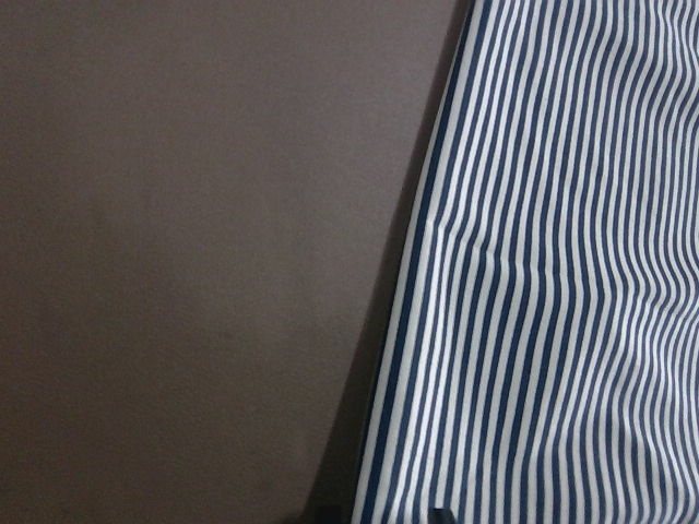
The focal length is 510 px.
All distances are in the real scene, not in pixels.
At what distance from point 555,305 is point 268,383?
0.363 feet

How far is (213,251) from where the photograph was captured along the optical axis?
0.504ft

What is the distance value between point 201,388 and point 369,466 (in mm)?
58

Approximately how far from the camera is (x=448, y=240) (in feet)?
0.60

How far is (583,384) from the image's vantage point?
196 mm

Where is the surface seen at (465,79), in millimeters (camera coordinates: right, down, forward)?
(45, -72, 196)

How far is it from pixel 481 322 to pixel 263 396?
3.17 inches

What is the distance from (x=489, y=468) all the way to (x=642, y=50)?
0.20 metres

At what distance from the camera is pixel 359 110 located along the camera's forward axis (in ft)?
0.59

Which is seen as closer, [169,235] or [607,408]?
[169,235]

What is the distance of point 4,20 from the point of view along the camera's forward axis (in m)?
0.14

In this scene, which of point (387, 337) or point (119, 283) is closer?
point (119, 283)

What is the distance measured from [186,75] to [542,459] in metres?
0.18

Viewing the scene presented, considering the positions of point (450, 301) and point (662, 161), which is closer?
point (450, 301)

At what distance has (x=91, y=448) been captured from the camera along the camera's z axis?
135 mm

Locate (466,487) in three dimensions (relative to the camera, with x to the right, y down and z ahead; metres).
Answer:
(0.040, 0.075, 0.172)

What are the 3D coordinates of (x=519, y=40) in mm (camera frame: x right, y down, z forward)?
(69, -92, 208)

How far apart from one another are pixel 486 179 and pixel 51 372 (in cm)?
15.6

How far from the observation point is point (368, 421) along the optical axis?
0.16 meters

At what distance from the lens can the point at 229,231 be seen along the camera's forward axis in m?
0.16

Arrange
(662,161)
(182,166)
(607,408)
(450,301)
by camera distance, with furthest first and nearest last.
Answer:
1. (662,161)
2. (607,408)
3. (450,301)
4. (182,166)

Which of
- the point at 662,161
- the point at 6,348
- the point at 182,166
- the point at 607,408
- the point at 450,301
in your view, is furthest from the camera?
the point at 662,161

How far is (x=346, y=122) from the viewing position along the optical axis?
176 mm
